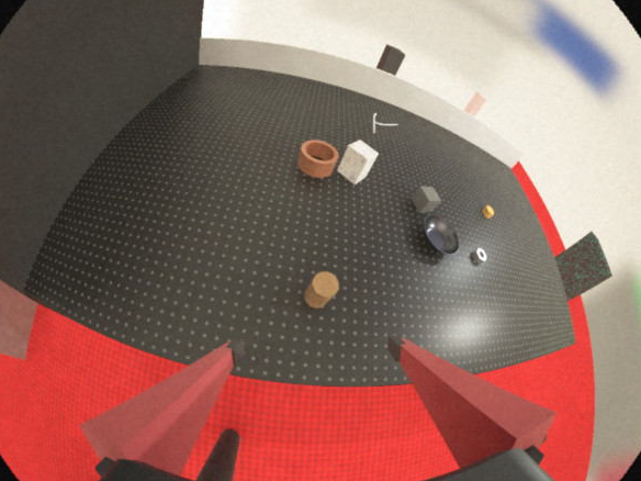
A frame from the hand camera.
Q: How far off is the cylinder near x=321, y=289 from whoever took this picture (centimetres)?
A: 36.6 centimetres
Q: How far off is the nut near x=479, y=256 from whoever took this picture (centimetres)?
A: 58.7 centimetres
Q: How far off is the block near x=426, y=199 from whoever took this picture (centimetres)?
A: 59.7 centimetres
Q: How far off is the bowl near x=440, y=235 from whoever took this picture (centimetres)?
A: 60.2 centimetres
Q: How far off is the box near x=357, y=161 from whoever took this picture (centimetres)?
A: 56.4 centimetres
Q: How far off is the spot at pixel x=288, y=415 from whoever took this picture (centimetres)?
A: 84.8 centimetres
